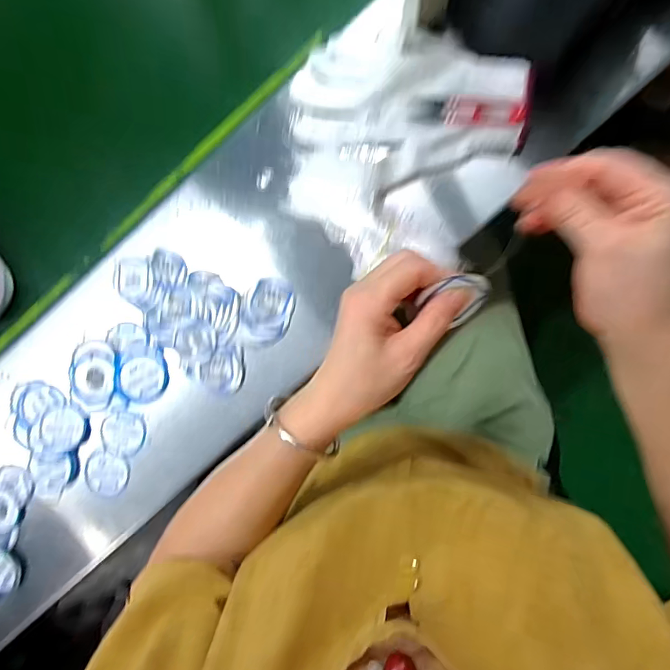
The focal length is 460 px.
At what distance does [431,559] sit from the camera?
293mm

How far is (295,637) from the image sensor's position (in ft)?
0.825

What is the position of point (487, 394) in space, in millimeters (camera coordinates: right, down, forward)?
(179, 70, 537)

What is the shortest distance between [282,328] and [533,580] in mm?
293

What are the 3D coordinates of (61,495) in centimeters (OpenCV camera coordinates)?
(-28.3, 16.6, 47.2)

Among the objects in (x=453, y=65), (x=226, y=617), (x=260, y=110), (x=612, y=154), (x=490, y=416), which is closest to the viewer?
(x=612, y=154)

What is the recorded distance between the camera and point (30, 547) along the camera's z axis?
48.0cm

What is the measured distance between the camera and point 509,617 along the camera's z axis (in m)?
0.250

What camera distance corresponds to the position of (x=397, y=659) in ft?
0.777

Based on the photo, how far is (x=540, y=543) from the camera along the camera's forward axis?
27.6 cm

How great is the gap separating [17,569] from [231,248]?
40.5 cm

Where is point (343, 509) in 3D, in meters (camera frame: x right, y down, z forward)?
(0.006, 0.124, 0.322)

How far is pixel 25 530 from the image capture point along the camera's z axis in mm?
479

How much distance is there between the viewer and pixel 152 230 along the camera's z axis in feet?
1.558

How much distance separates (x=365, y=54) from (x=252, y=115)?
12.7 cm

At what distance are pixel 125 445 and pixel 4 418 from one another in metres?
0.141

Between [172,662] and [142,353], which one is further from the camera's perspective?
[142,353]

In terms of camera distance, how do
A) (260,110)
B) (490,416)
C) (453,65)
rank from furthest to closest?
(490,416), (260,110), (453,65)

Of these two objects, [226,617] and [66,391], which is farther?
[66,391]

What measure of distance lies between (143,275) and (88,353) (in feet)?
0.322

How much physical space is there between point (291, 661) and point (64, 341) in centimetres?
39.2

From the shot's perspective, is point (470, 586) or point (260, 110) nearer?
point (470, 586)

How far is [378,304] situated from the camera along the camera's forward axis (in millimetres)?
272
